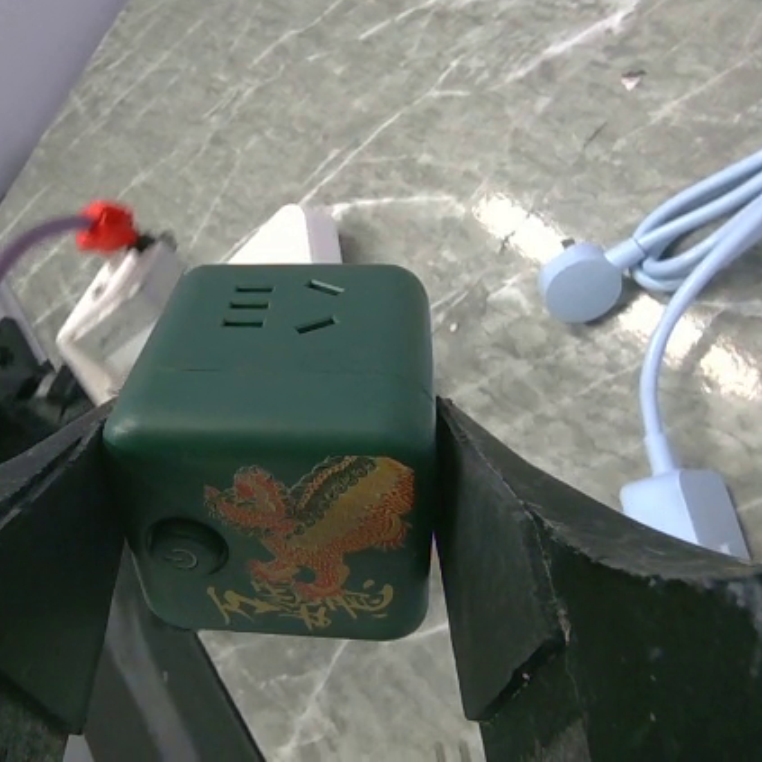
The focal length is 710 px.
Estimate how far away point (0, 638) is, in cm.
8.5
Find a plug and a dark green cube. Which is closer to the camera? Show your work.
Plug: at (685, 505), depth ~ 26.7 cm
Dark green cube: at (269, 433), depth ~ 11.3 cm
Depths: 11.3 < 26.7
Answer: dark green cube
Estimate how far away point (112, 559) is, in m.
0.129
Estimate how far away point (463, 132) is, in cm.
42.6
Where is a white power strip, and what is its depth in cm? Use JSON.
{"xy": [105, 330], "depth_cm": 26.7}
